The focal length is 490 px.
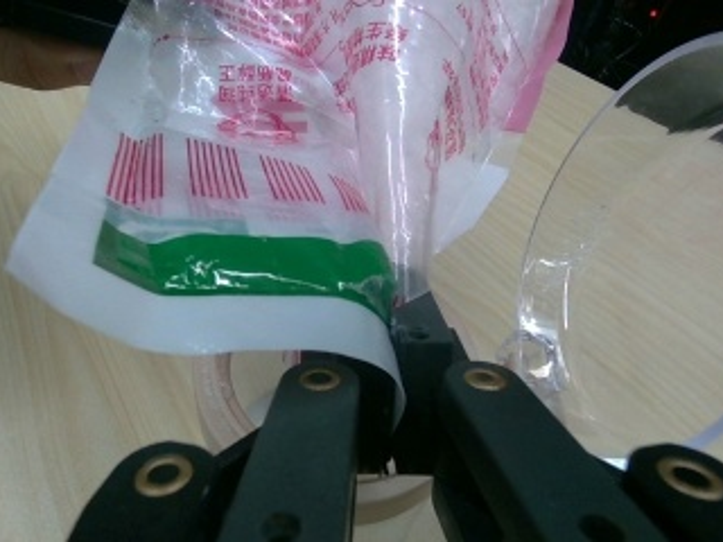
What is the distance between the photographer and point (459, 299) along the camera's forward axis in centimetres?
28.3

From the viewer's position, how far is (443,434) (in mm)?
78

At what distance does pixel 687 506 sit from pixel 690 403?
0.235m

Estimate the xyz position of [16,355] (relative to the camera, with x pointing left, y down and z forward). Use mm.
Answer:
(163, 40, 220)

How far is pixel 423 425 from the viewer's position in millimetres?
82

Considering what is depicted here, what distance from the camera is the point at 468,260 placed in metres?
0.306

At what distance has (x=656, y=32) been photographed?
1.676 m

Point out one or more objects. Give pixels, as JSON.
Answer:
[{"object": "printed plastic bag", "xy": [303, 179]}, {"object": "round clear lid", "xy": [665, 226]}]

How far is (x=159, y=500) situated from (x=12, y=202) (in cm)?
31.5

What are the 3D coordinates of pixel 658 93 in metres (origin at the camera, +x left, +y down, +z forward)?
(-0.061, -0.036, 0.104)

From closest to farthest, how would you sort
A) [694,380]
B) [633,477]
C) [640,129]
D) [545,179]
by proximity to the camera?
1. [633,477]
2. [640,129]
3. [694,380]
4. [545,179]

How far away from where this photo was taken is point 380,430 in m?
0.081

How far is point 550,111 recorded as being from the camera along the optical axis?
1.504 feet

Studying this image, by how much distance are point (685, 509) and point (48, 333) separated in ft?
0.849

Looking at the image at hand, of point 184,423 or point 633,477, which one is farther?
point 184,423

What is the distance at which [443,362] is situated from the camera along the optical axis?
3.23 inches

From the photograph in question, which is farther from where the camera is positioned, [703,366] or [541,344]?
[703,366]
